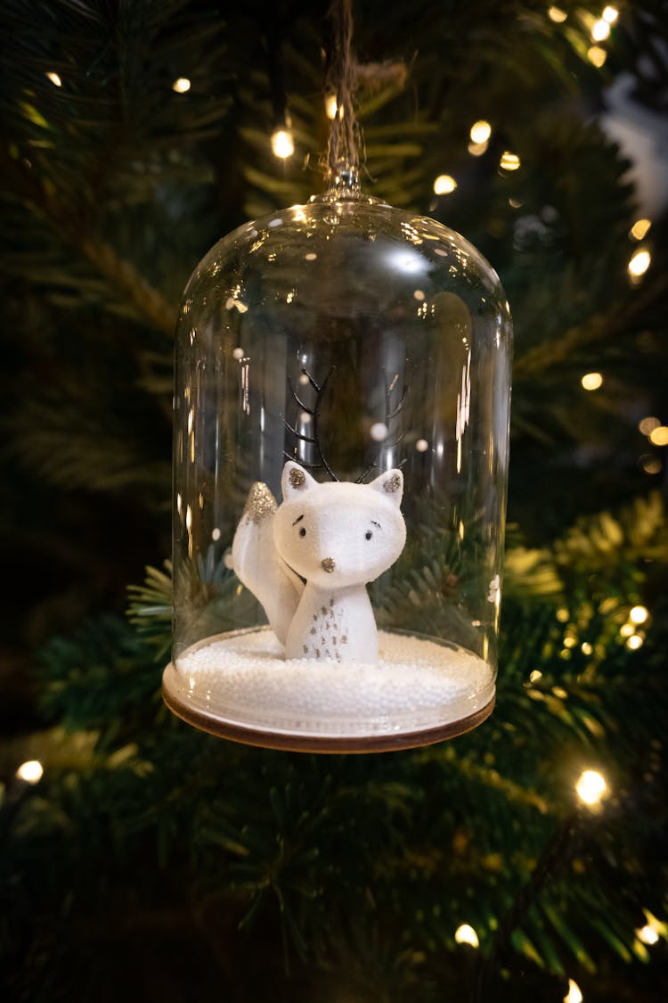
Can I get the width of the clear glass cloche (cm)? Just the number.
8.0
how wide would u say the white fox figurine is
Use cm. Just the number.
3.9
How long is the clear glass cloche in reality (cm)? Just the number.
14.0
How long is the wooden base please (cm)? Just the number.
6.1
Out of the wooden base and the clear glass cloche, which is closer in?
wooden base
